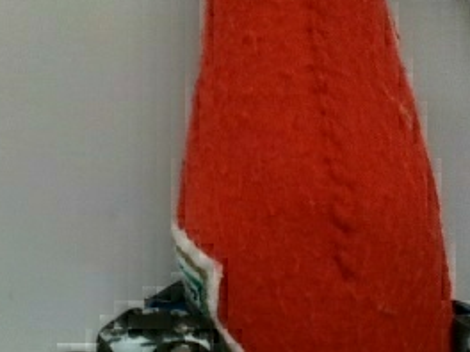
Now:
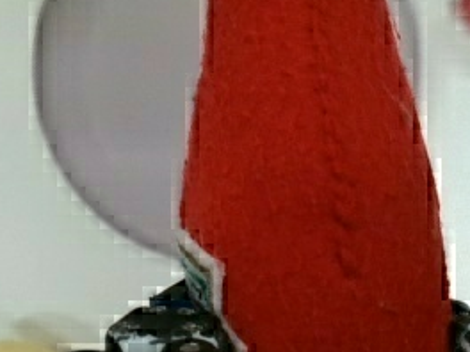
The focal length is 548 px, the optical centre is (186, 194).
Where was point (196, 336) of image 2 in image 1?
on the gripper
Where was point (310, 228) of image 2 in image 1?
moved
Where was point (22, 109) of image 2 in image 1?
out of view
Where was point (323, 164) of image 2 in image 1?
moved
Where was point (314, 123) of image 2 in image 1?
moved
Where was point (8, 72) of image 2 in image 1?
out of view
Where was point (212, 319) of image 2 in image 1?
on the gripper
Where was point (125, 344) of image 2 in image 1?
on the gripper
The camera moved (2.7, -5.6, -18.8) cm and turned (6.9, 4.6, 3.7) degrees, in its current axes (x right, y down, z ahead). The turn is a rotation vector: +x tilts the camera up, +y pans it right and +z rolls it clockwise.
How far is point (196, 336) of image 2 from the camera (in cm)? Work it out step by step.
Same point in image 1: it moves with the camera, so can't triangulate
Depth ≈ 11.5 cm
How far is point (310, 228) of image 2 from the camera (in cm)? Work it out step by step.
Same point in image 1: it moved, so can't triangulate
Depth ≈ 12.3 cm
